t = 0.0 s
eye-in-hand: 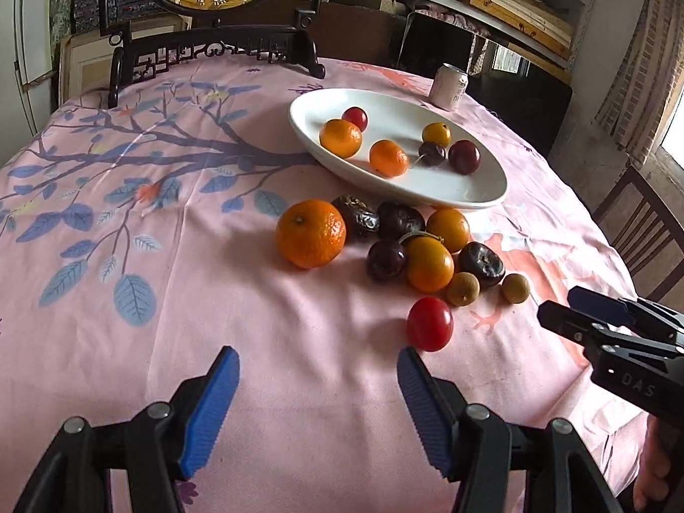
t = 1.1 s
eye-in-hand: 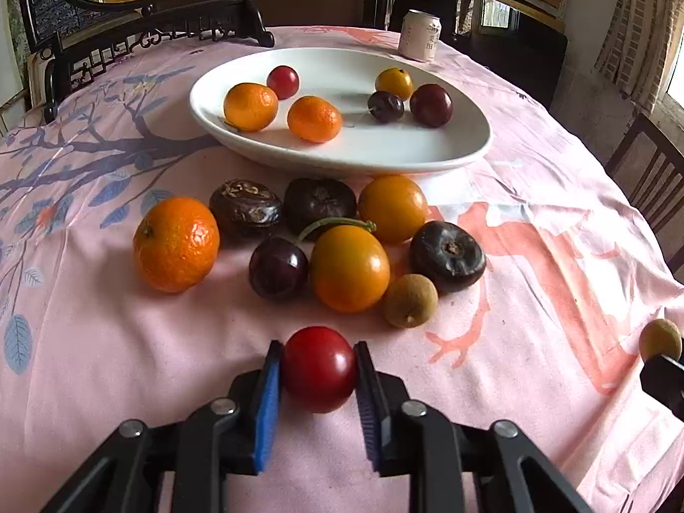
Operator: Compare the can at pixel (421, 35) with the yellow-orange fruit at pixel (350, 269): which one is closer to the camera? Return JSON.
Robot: {"result": "yellow-orange fruit"}
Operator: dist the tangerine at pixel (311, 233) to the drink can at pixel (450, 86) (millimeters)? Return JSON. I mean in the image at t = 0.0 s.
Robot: {"result_mm": 502}
